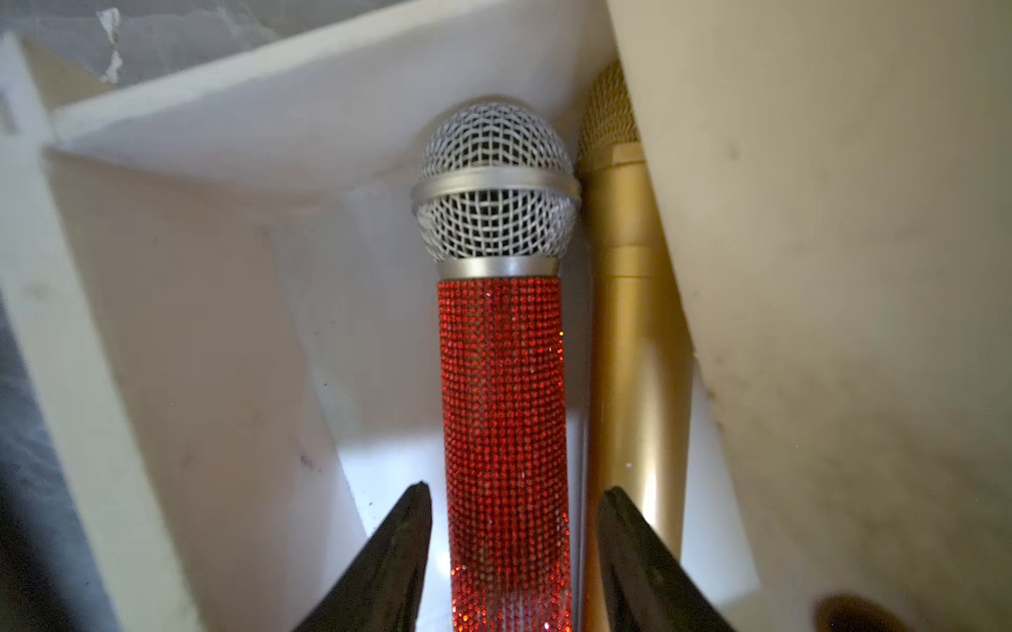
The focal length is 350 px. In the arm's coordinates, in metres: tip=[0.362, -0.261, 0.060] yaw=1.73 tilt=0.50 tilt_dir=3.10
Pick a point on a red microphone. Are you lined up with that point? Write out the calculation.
Red microphone: at (504, 411)
Where the gripper would land: (509, 506)
Gap right in the picture ≈ -0.001 m
Gap up in the picture ≈ 0.024 m
Picture right, in the arm's axes = (cos(yaw), sin(yaw)) = (cos(1.73), sin(1.73)) = (-0.159, 0.987)
Picture up, in the arm's axes = (-sin(yaw), cos(yaw)) = (-0.987, -0.159)
Move = gap right × picture right + gap up × picture up = -0.001 × (-0.159, 0.987) + 0.024 × (-0.987, -0.159) = (-0.024, -0.005) m
New position = tip + move = (0.362, -0.261) + (-0.024, -0.005) = (0.338, -0.266) m
Distance to move = √((-0.024)² + (-0.005)²) = 0.025 m
Lined up (within 0.02 m)? 0.025 ≥ 0.02, so no
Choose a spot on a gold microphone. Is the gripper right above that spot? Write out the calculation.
Gold microphone: at (630, 328)
Where the gripper would land: (509, 506)
Gap right in the picture ≈ 0.038 m
Gap up in the picture ≈ 0.045 m
Picture right, in the arm's axes = (cos(yaw), sin(yaw)) = (cos(1.73), sin(1.73)) = (-0.159, 0.987)
Picture up, in the arm's axes = (-sin(yaw), cos(yaw)) = (-0.987, -0.159)
Move = gap right × picture right + gap up × picture up = 0.038 × (-0.159, 0.987) + 0.045 × (-0.987, -0.159) = (-0.050, 0.030) m
New position = tip + move = (0.362, -0.261) + (-0.050, 0.030) = (0.312, -0.231) m
Distance to move = √((-0.050)² + 0.030²) = 0.058 m
Lined up (within 0.02 m)? 0.058 ≥ 0.02, so no
